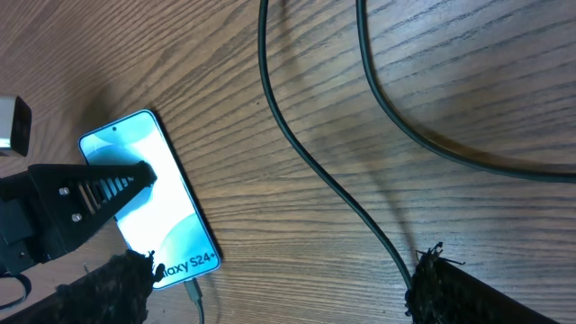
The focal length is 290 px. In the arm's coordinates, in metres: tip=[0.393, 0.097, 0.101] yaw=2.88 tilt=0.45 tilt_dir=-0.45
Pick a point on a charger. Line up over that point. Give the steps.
Charger: pixel (262, 45)
Spot straight below the gripper: (359, 163)
Error right in the picture ≈ -0.062 m
Error up in the picture ≈ 0.070 m
Picture right, in the arm's axes = (cos(yaw), sin(yaw)) = (cos(2.88), sin(2.88)) = (-0.966, 0.259)
Picture up, in the arm's axes = (-sin(yaw), cos(yaw)) = (-0.259, -0.966)
Move = error right · picture right + error up · picture up = -0.062 · (-0.966, 0.259) + 0.070 · (-0.259, -0.966) = (0.042, -0.084) m
New position = tip + move = (0.393, 0.097) + (0.042, -0.084) = (0.435, 0.013) m
Distance to move = √(0.042² + (-0.084)²) = 0.094 m
Lined up to begin with (within 0.02 m)? 0.094 ≥ 0.02, so no
